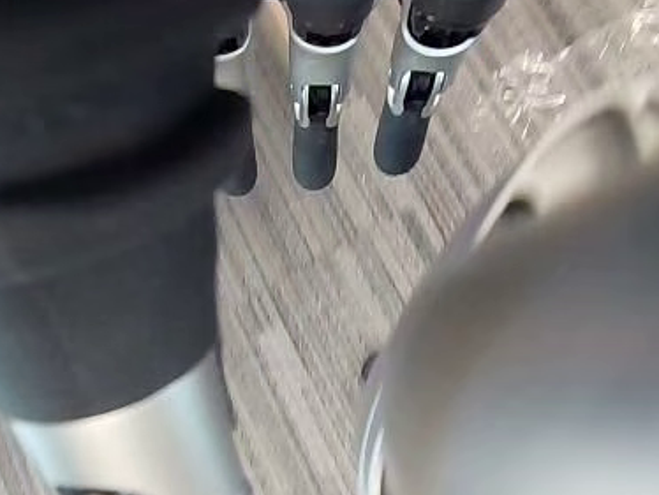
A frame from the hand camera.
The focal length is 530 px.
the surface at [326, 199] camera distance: 61 cm.
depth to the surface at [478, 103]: 59 cm.
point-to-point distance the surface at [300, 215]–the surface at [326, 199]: 3 cm.
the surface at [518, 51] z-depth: 59 cm.
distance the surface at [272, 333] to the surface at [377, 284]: 13 cm.
